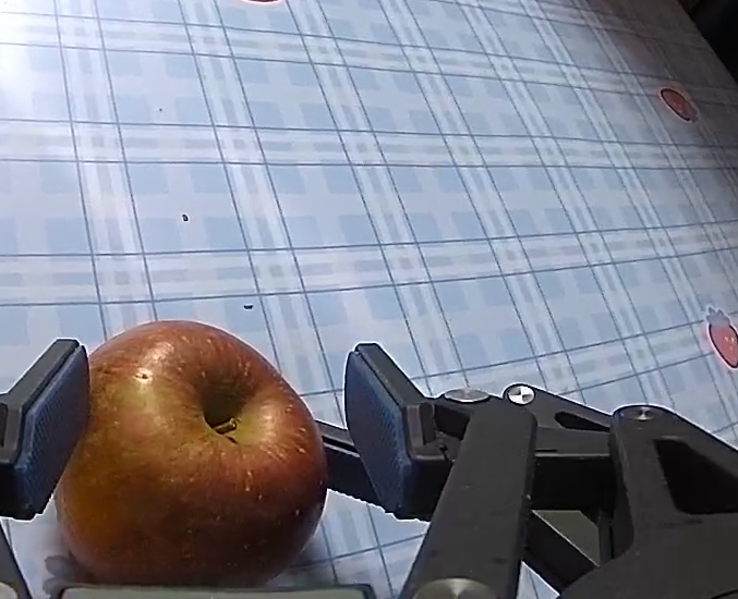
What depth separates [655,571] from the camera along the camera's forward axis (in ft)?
0.237

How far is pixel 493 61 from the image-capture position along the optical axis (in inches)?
15.04

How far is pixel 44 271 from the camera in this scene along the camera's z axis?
223 millimetres

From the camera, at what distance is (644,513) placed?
0.082 metres

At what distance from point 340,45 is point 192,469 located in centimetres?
22.6

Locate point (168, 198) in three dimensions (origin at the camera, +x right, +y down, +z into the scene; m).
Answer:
(-0.064, -0.032, 0.256)

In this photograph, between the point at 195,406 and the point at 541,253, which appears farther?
the point at 541,253

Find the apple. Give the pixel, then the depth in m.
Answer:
[191,454], 0.161 m

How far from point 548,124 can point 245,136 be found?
0.163 m

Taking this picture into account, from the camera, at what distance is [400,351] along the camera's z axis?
0.272m

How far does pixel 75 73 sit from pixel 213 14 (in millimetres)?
71

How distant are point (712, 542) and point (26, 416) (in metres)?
0.084

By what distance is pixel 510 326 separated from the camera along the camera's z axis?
0.302m

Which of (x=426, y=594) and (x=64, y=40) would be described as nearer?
(x=426, y=594)

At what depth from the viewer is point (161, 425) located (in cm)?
16.1

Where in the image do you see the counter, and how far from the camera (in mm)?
[123, 106], 265 mm

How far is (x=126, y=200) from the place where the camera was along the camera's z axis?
248 millimetres

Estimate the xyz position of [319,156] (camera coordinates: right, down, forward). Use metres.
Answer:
(-0.018, -0.052, 0.297)

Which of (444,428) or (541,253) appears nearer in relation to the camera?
(444,428)
